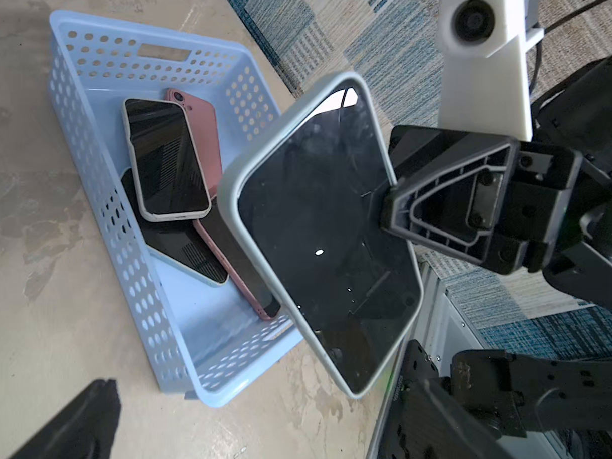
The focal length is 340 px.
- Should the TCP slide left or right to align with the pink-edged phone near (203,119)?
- Left.
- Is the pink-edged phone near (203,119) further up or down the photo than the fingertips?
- Up.
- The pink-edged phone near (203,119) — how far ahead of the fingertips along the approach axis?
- 38.6 cm.
